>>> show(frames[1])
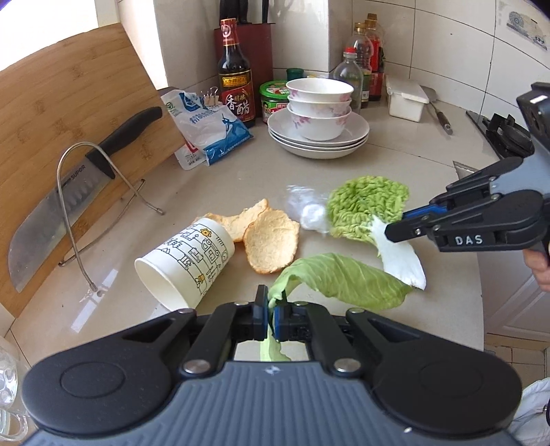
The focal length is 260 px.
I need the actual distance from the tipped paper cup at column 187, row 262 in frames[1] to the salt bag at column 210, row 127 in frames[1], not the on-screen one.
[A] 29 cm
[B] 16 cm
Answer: [A]
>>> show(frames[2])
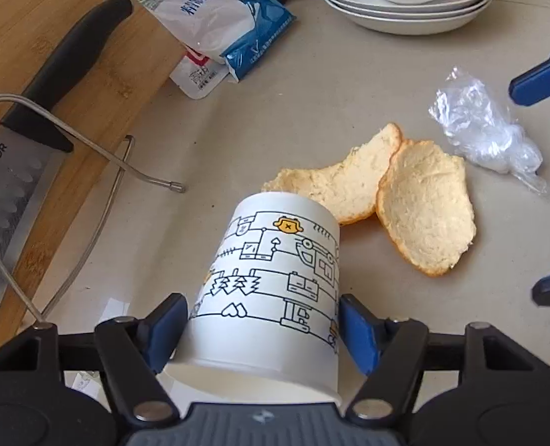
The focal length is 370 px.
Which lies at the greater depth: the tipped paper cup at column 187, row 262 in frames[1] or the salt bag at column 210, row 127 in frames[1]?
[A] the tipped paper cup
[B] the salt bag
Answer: [B]
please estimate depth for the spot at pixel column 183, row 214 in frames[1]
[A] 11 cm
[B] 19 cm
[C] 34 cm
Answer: [C]
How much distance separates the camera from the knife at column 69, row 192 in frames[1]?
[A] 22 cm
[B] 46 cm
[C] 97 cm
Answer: [A]
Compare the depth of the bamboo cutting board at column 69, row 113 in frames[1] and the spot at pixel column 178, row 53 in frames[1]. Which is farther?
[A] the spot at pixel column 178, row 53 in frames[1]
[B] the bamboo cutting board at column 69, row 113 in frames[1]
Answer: [A]
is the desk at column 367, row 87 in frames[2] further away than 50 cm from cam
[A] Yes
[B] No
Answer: [B]
